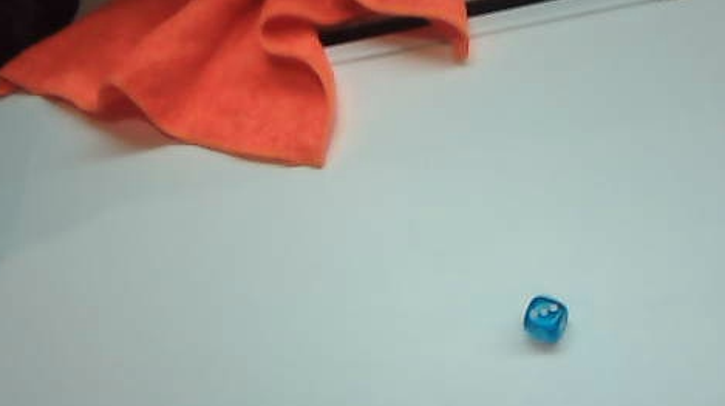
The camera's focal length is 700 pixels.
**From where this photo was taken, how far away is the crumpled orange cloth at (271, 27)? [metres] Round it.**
0.35 m.

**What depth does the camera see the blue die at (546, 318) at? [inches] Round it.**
9 in.

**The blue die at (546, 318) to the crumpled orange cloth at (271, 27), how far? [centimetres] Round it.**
20 cm.

